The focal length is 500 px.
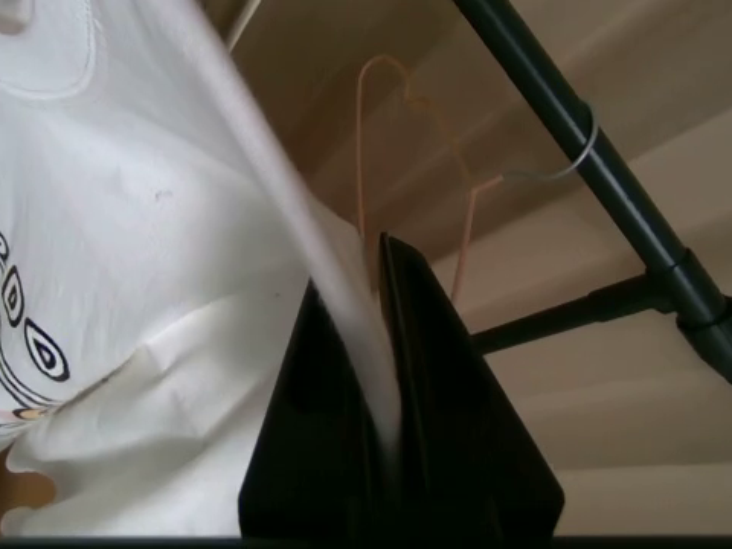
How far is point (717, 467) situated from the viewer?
1.989 feet

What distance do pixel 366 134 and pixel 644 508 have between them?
64.4 centimetres

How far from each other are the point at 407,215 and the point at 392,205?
0.025 m

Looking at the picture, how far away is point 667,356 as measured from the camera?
1.850 ft

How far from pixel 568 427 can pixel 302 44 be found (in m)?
0.617

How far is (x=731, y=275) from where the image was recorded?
19.02 inches

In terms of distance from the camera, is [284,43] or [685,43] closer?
[685,43]

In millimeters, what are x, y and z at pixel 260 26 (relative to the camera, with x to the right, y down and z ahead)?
(-130, -303, 587)

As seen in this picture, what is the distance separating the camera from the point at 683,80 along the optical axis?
0.400 m

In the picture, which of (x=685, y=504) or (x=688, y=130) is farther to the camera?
(x=685, y=504)

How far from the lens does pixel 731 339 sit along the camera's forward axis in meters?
0.282

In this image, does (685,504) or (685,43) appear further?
(685,504)

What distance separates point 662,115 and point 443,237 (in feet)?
0.908

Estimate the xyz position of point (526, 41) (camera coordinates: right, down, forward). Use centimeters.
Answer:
(8.4, -12.3, 26.5)

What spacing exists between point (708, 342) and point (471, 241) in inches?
13.71

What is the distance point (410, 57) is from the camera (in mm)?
516

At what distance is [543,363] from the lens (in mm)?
666

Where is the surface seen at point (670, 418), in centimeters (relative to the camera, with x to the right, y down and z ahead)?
(35.8, 17.0, 60.4)

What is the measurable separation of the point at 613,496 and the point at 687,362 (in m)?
0.288

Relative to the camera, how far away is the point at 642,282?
30.1 centimetres

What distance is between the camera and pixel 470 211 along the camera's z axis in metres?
0.593
